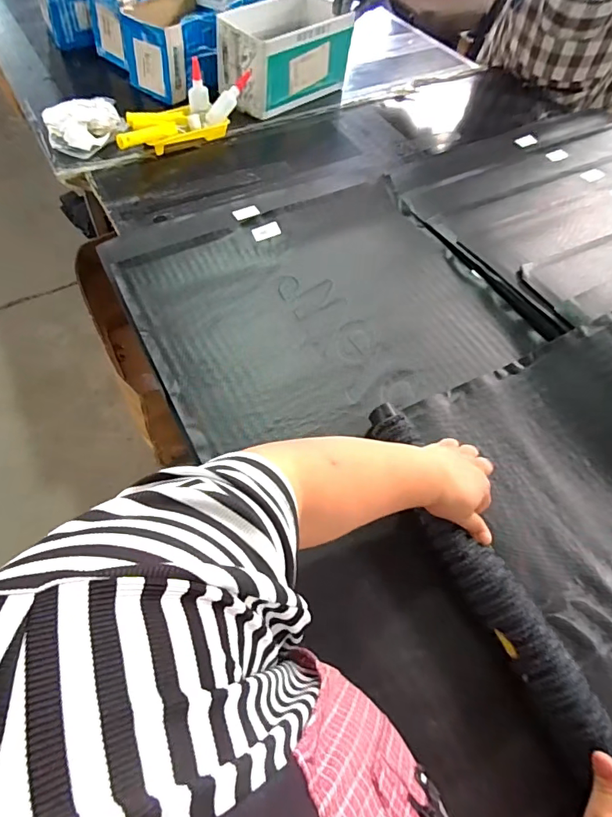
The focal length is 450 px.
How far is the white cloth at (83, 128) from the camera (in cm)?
97.8
